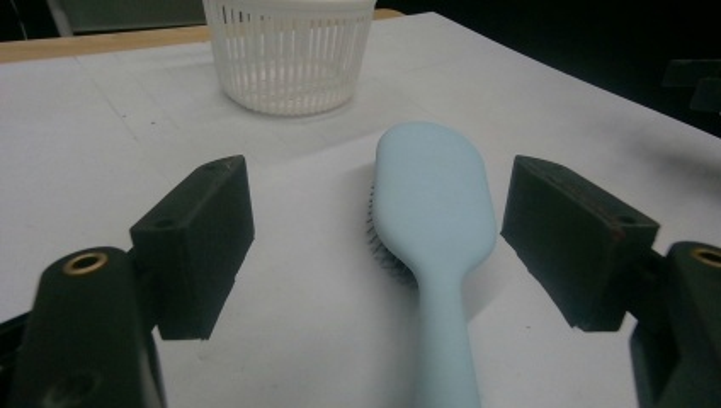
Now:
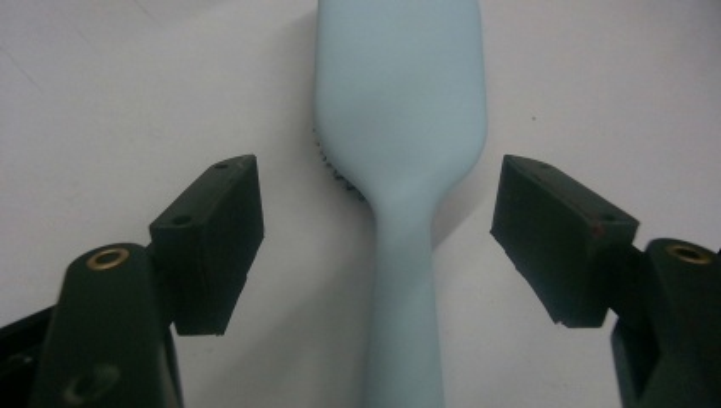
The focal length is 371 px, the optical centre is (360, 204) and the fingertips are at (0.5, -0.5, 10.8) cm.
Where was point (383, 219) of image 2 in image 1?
[425, 280]
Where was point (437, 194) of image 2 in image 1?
[464, 267]
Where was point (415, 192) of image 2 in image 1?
[448, 263]
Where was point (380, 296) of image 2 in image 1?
[424, 336]
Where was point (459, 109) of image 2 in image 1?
[475, 214]
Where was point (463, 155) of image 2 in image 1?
[481, 244]
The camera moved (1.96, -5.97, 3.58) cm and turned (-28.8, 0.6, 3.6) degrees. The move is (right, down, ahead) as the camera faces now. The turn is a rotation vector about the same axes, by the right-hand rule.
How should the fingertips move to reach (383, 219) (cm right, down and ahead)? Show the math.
Same point in image 1: (425, 280)
Lens distortion: small
Without the rotation = (425, 280) rotated by (28.8, -0.6, -3.6) degrees = (421, 85)
Parallax in y = 85 − 219 = -134 px
Pixels from centre = 85 − 204 = -119 px
Depth = (focal length × move down − pixels from centre × move ahead) ÷ parallax = (371 × (-5.97) − (-119) × 3.58) ÷ (-134) = (-2214.87 − (-426.02)) ÷ (-134) = -1788.85 ÷ (-134) = 13.3 cm
Right of the camera = (x − centre x) × depth ÷ focal length = (383 − 360) × 13.3 ÷ 371 = 0.8 cm
Down from the camera = (y − centre y) × depth ÷ focal length = (219 − 204) × 13.3 ÷ 371 = 0.5 cm
From the fingertips = (right, down, depth) − fingertips = (0.8, 0.5, 13.3) − (0.5, -0.5, 10.8) = (0.3, 1.0, 2.5) cm
If I closed now, would that point be between the fingertips? no
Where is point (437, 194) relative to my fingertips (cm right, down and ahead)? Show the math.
Same point in image 1: (464, 267)
Lens distortion: small
Without the rotation = (464, 267) rotated by (28.8, -0.6, -3.6) degrees = (462, 68)
Parallax in y = 68 − 194 = -126 px
Pixels from centre = 68 − 204 = -136 px
Depth = (focal length × move down − pixels from centre × move ahead) ÷ parallax = (371 × (-5.97) − (-136) × 3.58) ÷ (-126) = (-2214.87 − (-486.88)) ÷ (-126) = -1727.99 ÷ (-126) = 13.7 cm
Right of the camera = (x − centre x) × depth ÷ focal length = (437 − 360) × 13.7 ÷ 371 = 2.8 cm
Down from the camera = (y − centre y) × depth ÷ focal length = (194 − 204) × 13.7 ÷ 371 = -0.4 cm
From the fingertips = (right, down, depth) − fingertips = (2.8, -0.4, 13.7) − (0.5, -0.5, 10.8) = (2.3, 0.1, 2.9) cm
If I closed now, would that point be between the fingertips? no
